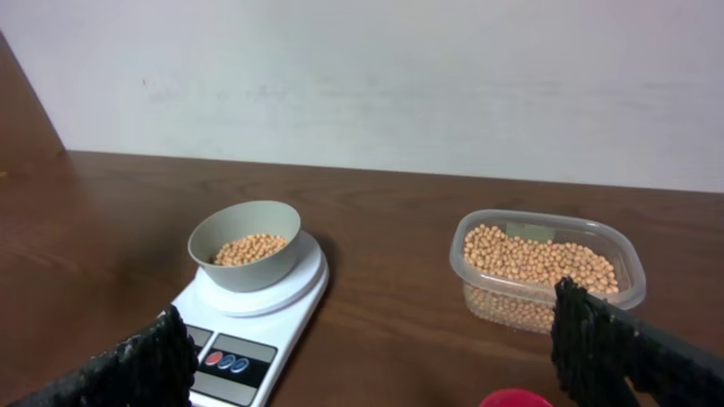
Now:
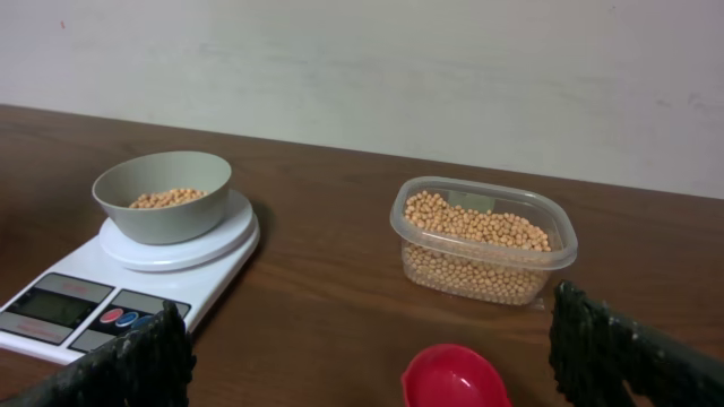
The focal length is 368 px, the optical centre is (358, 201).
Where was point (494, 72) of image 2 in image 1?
[548, 88]
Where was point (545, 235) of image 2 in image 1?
[611, 266]
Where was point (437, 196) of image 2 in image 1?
[495, 228]
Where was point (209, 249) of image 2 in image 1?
[289, 293]
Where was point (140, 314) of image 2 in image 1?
[237, 357]
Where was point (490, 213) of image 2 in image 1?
[551, 243]
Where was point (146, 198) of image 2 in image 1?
[229, 246]
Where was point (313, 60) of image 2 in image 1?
[364, 92]
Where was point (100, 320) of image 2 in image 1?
[205, 363]
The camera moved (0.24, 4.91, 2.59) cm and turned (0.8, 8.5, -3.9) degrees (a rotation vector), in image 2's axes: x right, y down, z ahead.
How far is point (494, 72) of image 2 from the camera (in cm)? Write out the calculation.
Same point in image 1: (548, 88)
Lens distortion: small
Corrected for the turn = (548, 88) rotated by (-0.8, -8.5, 3.9) degrees = (489, 111)
Disparity in y = 111 - 72 = 39 px
Pixels from centre = 111 - 201 = -90 px
Depth = (focal length * move down - pixels from centre * move ahead) / disparity = (368 * 4.91 - (-90) * 2.59) / 39 = (1806.88 - (-233.1)) / 39 = 2039.98 / 39 = 52.3 cm
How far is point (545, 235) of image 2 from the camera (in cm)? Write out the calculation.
Same point in image 1: (611, 266)
Lens distortion: small
Corrected for the turn = (611, 266) rotated by (-0.8, -8.5, 3.9) degrees = (534, 280)
Disparity in y = 280 - 235 = 45 px
Pixels from centre = 280 - 201 = 79 px
Depth = (focal length * move down - pixels from centre * move ahead) / disparity = (368 * 4.91 - 79 * 2.59) / 45 = (1806.88 - 204.61) / 45 = 1602.27 / 45 = 35.6 cm
